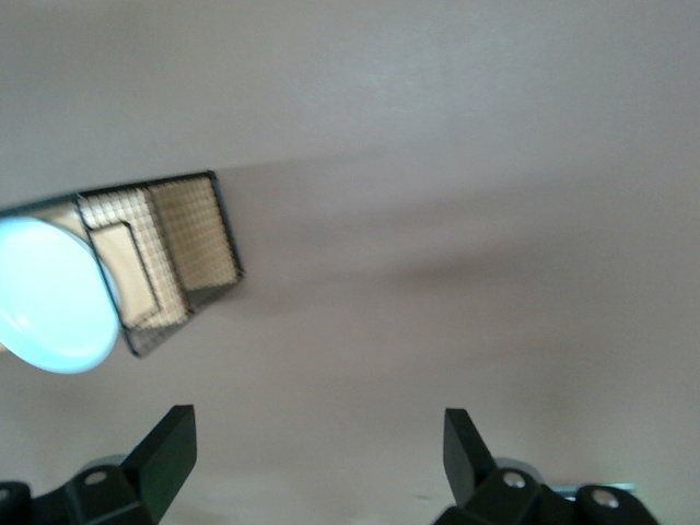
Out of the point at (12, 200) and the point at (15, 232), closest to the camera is the point at (15, 232).
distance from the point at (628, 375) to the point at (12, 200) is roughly 37.2 in
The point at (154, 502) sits 4.8 in from the camera.
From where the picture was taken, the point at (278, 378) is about 26.4 in away.
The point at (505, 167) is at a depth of 20.5 in.
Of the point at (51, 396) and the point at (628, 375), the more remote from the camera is the point at (51, 396).
